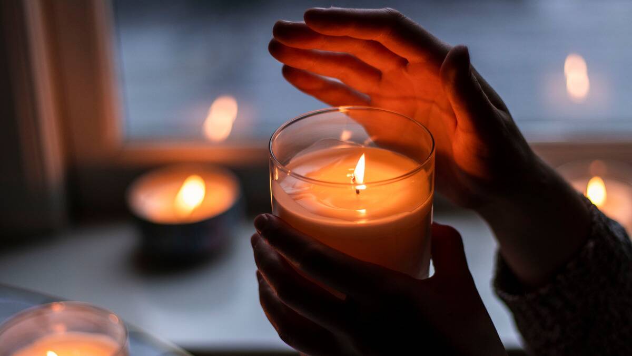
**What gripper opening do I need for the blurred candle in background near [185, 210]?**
~8 cm.

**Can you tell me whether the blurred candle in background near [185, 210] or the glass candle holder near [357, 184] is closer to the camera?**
The glass candle holder.

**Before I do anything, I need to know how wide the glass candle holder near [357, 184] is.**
~9 cm.

